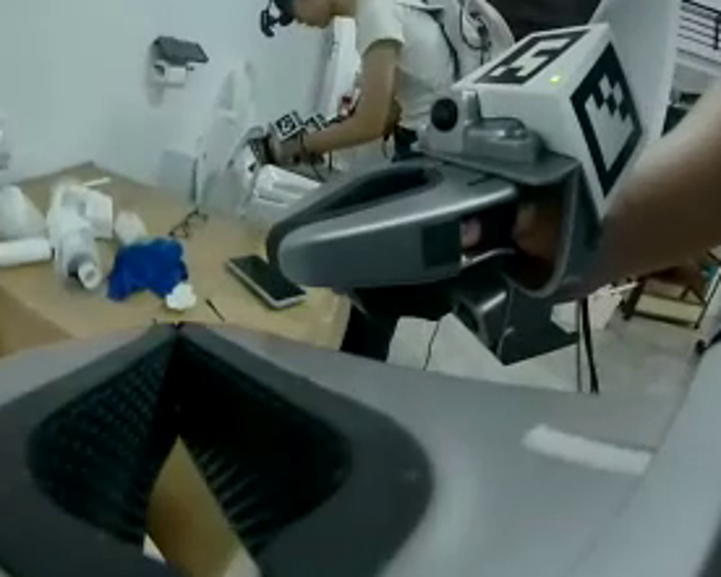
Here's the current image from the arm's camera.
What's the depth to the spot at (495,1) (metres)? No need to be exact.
~3.46 m
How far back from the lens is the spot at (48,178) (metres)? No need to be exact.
~0.76 m
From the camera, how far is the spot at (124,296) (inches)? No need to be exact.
~22 in
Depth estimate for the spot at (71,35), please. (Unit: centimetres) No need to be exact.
~65 cm
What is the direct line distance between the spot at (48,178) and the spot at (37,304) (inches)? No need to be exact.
~21 in
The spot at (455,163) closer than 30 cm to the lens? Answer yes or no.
Yes
